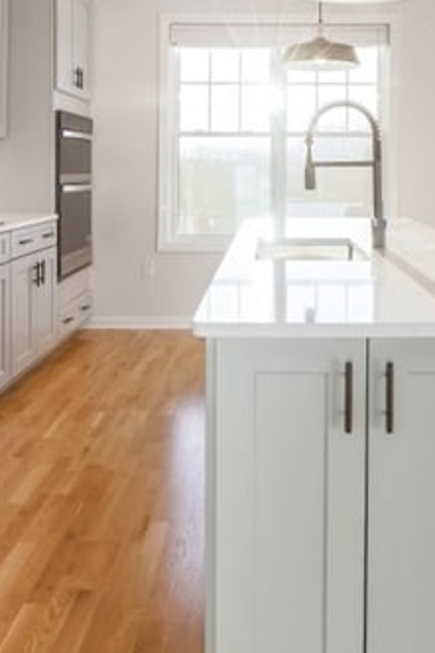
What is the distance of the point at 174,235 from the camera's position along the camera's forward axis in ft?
17.5

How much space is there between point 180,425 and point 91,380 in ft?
3.06

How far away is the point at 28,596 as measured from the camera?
2.25 meters

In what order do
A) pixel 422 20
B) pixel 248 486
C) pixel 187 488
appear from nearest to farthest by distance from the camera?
pixel 248 486 → pixel 187 488 → pixel 422 20

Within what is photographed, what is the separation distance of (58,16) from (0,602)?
338 centimetres

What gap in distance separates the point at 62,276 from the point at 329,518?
3413 mm

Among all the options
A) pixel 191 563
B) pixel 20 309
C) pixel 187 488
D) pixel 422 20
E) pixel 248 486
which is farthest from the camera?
pixel 422 20

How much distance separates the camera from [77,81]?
476 centimetres

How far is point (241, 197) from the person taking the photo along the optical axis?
17.5 ft

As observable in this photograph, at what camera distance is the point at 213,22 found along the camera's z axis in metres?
4.96

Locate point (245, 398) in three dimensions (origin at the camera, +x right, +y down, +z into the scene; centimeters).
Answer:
(6, 13, 147)

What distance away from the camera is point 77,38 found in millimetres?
4696

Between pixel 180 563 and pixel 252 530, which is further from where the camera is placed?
pixel 180 563

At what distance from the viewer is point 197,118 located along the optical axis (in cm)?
522

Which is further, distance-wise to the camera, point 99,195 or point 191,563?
point 99,195

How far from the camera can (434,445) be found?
4.78 feet

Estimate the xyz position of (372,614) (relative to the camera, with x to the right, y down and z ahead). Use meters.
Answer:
(0.31, 0.55, 1.55)

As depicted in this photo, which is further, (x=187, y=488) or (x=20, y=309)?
(x=20, y=309)

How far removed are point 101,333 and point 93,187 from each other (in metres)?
1.05

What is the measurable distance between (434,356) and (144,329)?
13.5ft

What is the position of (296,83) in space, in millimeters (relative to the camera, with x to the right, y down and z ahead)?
(589, -1831, 5127)

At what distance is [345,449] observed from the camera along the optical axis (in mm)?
1478

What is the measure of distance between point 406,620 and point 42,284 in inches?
126
